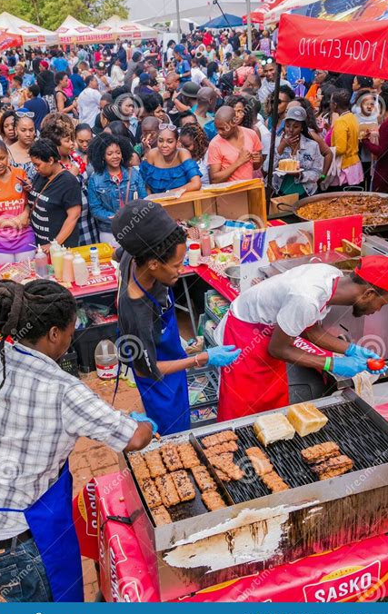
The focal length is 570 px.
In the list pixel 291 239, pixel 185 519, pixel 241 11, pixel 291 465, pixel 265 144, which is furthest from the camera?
pixel 241 11

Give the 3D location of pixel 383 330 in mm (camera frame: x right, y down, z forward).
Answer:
(1213, 148, 3685)

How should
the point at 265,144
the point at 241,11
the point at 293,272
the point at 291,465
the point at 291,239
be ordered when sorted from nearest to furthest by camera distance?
the point at 291,465 < the point at 293,272 < the point at 291,239 < the point at 265,144 < the point at 241,11

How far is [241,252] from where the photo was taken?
4.78 m

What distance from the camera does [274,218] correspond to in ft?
19.5

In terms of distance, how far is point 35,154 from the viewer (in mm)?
5010

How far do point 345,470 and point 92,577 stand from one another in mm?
1892

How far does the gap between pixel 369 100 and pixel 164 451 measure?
753 centimetres

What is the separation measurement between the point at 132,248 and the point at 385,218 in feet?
9.18

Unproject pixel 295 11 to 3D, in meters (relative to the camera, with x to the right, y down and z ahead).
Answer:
(1.02, -2.97, 5.70)

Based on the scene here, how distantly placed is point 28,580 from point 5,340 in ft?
3.25

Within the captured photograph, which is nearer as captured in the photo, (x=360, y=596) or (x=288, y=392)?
(x=360, y=596)

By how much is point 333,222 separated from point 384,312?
41.4 inches

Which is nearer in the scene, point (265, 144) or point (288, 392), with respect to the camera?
point (288, 392)

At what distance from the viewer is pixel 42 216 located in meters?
5.34

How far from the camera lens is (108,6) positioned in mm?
52030

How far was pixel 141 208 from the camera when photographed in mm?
2657

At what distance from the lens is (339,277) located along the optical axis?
2.91 metres

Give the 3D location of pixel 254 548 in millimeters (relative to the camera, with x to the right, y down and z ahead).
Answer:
(233, 923, 2207)

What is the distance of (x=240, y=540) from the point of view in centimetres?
217

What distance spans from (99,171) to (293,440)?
3878 millimetres

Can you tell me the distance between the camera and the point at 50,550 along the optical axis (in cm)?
226

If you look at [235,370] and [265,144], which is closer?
[235,370]
